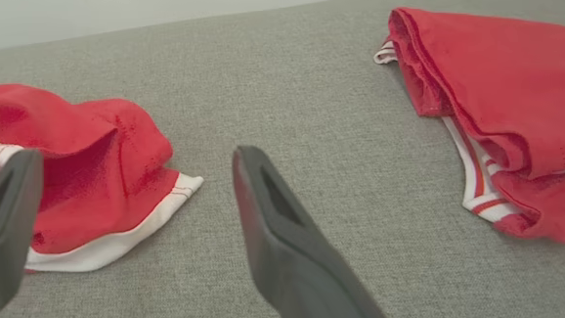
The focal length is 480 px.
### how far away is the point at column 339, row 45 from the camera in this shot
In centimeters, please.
Roughly 39.2 centimeters from the viewpoint.

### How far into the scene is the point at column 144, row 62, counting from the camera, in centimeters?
The camera is 37.7 centimeters from the point at column 144, row 62.

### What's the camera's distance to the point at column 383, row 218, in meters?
Depth: 0.252 meters.

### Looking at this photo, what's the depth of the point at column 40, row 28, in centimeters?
Roughly 58.3 centimeters from the viewpoint.

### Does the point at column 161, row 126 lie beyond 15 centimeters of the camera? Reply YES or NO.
YES

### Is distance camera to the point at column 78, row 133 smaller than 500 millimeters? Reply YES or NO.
YES

